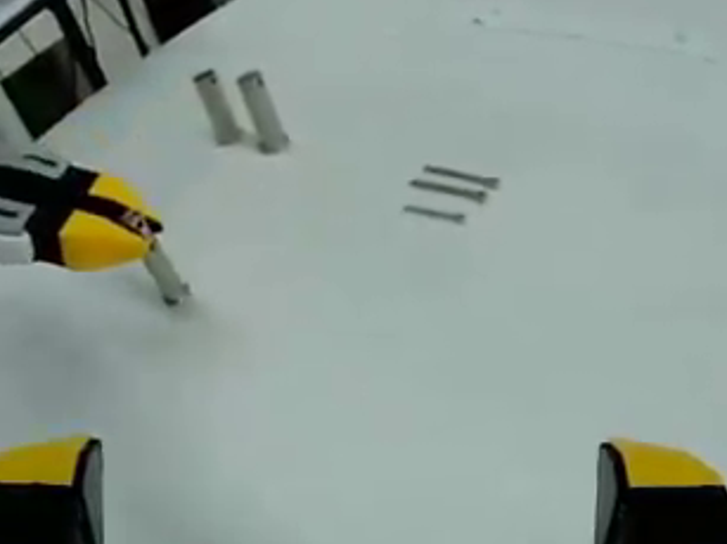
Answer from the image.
Query: Farther one, the spot at x=58, y=476 or the spot at x=652, y=126?
A. the spot at x=58, y=476
B. the spot at x=652, y=126
Result: B
Query: Who's closer to the camera, the spot at x=129, y=20 or the spot at x=237, y=180?
A. the spot at x=237, y=180
B. the spot at x=129, y=20
Result: A
Query: Which is the more faraway one, the spot at x=164, y=34 or the spot at x=50, y=138?
A. the spot at x=50, y=138
B. the spot at x=164, y=34
Result: B
Query: Depth estimate for the spot at x=86, y=504, please.
A. 0.083 m
B. 0.130 m
Result: A
Query: Distance of the spot at x=58, y=476 relative to the spot at x=50, y=138?
A. 1.134 m
B. 2.106 m
C. 0.329 m
D. 0.611 m
Result: D
